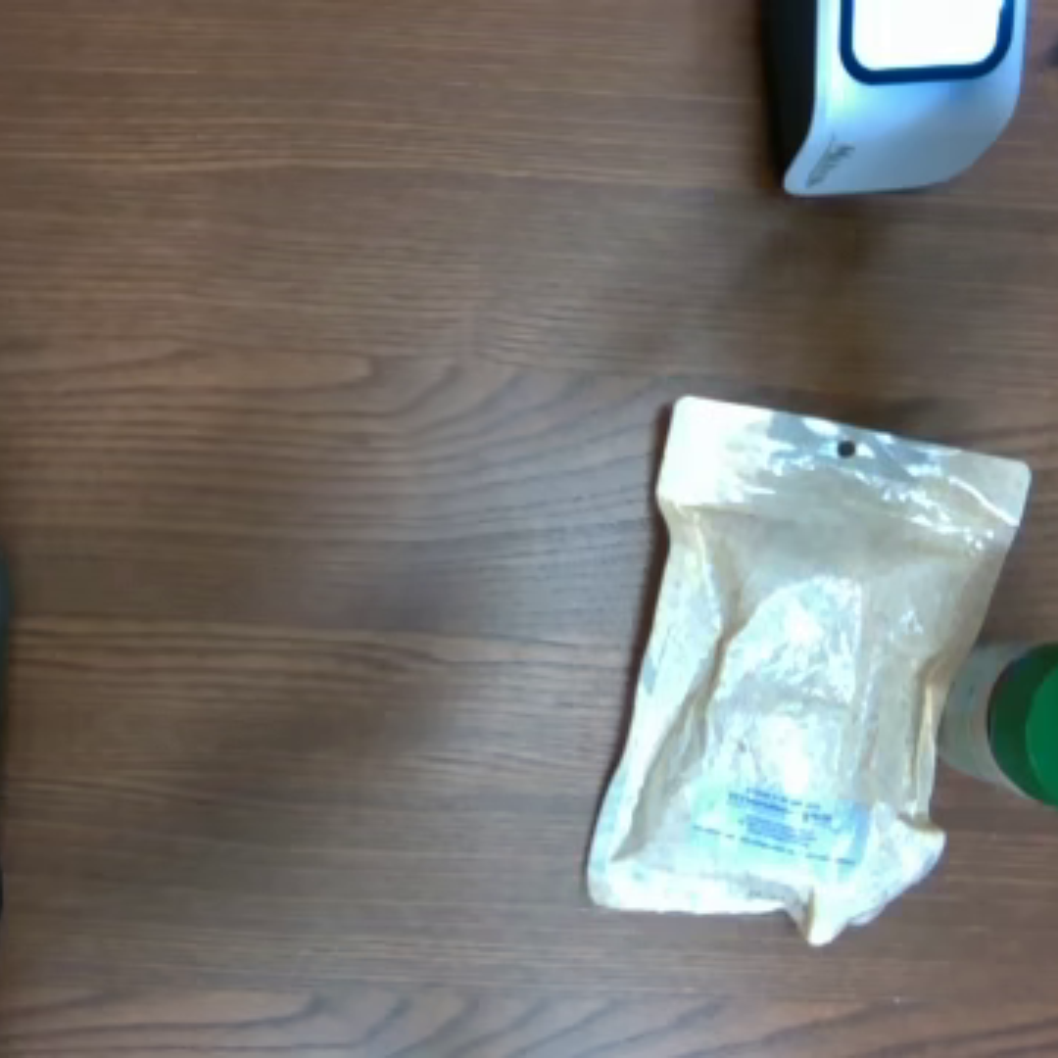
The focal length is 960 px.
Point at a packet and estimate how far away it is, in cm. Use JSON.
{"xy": [841, 524], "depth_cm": 41.9}
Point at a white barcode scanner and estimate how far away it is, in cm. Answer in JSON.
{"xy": [894, 72], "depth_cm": 38.4}
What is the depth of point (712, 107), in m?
0.447
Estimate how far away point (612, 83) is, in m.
0.444
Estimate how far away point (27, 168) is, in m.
0.425
